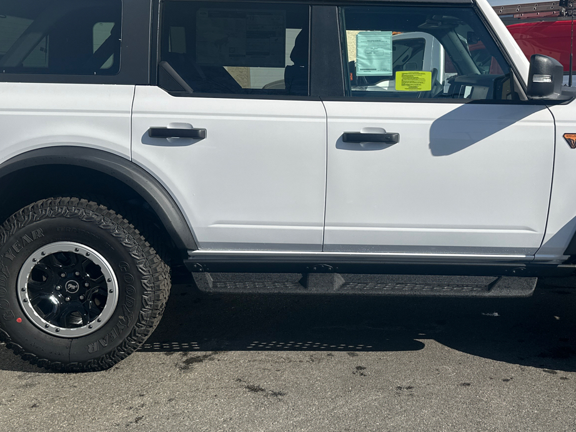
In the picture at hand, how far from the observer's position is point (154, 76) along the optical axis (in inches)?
137

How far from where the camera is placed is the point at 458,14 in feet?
11.2

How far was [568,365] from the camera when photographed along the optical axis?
138 inches

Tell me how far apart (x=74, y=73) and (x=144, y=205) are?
74 centimetres

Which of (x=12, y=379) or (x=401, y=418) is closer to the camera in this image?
(x=401, y=418)

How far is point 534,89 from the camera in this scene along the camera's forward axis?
3189mm

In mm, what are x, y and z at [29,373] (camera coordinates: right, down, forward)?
(-1305, 795, 3652)

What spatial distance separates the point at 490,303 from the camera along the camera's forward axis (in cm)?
465

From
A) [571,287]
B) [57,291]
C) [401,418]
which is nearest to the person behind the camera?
[401,418]

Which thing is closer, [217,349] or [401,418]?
[401,418]

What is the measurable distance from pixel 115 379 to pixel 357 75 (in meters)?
1.94

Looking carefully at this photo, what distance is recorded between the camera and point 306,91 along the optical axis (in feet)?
11.3

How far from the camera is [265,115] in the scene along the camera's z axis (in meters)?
3.39

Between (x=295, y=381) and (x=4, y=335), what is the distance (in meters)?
1.44

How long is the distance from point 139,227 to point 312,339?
117 centimetres

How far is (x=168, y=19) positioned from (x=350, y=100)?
39.6 inches

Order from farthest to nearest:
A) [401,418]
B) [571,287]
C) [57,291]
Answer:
[571,287], [57,291], [401,418]

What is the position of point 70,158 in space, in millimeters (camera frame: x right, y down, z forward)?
(-1035, -275, 3405)

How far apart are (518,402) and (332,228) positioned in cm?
120

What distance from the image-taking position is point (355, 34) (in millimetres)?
3473

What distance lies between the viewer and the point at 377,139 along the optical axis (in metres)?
3.32

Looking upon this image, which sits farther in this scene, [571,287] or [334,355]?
[571,287]

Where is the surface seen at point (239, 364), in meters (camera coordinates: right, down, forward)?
(-0.25, 0.78, 3.66)
